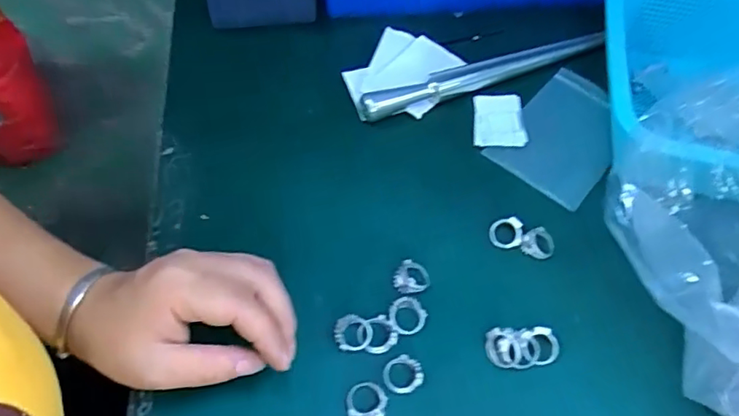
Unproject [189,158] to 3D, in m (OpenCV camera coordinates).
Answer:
(-0.132, -0.036, 0.422)

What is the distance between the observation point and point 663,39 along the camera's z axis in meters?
0.450

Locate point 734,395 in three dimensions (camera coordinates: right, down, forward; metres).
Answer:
(0.198, 0.102, 0.311)

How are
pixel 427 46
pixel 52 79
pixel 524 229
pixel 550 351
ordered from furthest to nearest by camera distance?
pixel 52 79, pixel 427 46, pixel 524 229, pixel 550 351

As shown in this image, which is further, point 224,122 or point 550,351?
point 224,122

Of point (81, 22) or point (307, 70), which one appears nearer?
point (307, 70)

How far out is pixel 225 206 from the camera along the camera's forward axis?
0.406 m

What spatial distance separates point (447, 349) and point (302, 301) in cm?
9.7

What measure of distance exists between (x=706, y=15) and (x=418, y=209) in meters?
0.275

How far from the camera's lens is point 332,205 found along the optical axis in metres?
0.411

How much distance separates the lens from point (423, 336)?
353 mm

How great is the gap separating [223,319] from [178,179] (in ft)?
0.517

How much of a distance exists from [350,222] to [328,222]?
0.62 inches

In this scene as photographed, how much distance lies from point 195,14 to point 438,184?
0.253 m

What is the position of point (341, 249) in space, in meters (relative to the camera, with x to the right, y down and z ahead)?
(-0.019, 0.028, 0.389)

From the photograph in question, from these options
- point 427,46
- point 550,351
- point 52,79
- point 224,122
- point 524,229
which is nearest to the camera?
point 550,351

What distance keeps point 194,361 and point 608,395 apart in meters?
0.242

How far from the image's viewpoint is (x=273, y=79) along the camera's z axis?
467 mm

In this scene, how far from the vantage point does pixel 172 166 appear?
41.6 cm

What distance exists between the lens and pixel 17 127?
129.5 centimetres

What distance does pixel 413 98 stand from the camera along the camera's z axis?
0.445 meters

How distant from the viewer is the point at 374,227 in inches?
15.68

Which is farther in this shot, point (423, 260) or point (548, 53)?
point (548, 53)
